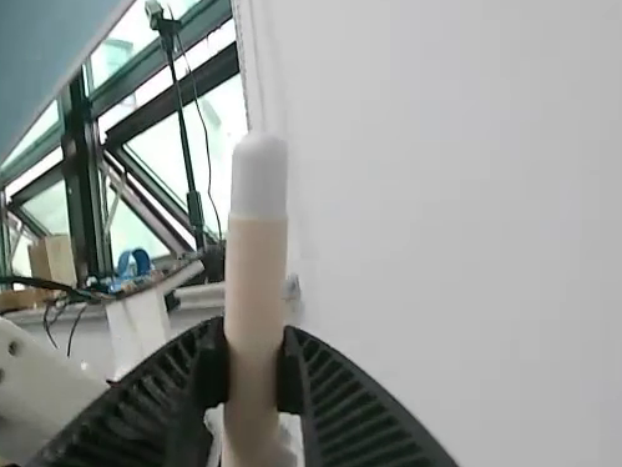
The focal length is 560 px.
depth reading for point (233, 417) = 5.0 inches
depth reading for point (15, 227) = 102.2 inches
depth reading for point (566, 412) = 19.4 inches
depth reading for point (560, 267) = 19.4 inches
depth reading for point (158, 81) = 62.8 inches
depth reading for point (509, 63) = 20.3 inches
